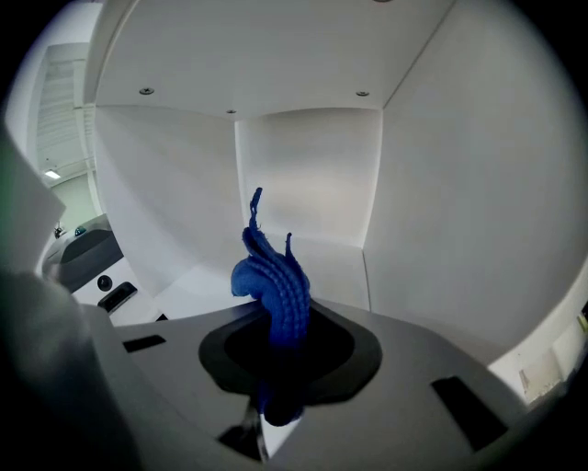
the camera and the blue ribbed cloth @ (275,284) more than 20 centimeters apart? -> No.
Give me the depth of the spot at (173,238). -> Depth: 16.0 centimeters.
depth of the spot at (265,292) -> The depth is 8.9 centimeters.
Report the depth value at the spot at (289,316). -> Its depth is about 8.4 centimeters.
